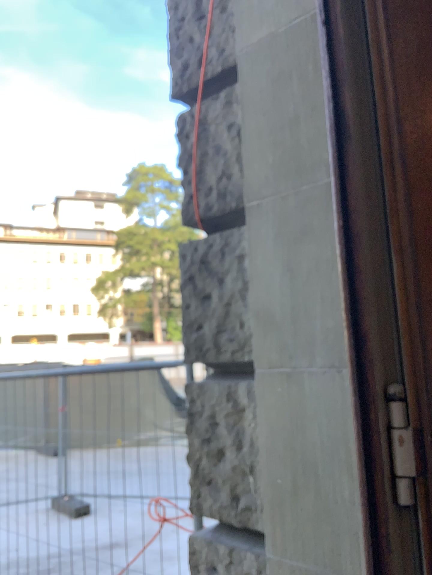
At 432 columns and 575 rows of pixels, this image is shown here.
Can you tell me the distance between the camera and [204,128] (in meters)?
1.78

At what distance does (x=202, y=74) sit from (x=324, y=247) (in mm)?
904

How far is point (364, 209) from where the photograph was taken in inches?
42.2

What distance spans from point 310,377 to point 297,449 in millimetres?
201

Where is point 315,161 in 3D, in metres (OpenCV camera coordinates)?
(0.28, -0.34, 1.37)

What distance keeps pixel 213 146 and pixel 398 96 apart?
0.81 metres

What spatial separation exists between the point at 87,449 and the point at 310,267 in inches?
65.7

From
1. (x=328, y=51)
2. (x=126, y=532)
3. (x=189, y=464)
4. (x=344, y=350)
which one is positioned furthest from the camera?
(x=126, y=532)

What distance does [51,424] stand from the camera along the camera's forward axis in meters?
2.65

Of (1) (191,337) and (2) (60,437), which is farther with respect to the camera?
(2) (60,437)

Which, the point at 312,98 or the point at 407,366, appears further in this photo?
the point at 312,98

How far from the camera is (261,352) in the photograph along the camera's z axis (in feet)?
4.70

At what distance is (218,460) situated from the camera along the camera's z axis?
161 cm

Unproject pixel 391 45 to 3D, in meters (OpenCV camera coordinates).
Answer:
(0.38, -0.51, 1.06)

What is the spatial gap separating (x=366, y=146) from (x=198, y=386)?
0.99 m

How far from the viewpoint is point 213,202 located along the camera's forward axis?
1.72 meters

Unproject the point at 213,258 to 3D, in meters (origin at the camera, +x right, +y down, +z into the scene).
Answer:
(0.00, -0.08, 1.69)

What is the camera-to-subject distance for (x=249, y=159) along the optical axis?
5.02ft

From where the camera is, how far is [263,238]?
4.80 feet

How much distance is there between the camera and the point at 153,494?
217 cm

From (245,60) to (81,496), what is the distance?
6.86ft

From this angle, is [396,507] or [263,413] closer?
[396,507]

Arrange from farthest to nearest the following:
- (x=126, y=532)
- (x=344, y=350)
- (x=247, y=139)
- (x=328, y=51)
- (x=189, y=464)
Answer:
1. (x=126, y=532)
2. (x=189, y=464)
3. (x=247, y=139)
4. (x=344, y=350)
5. (x=328, y=51)
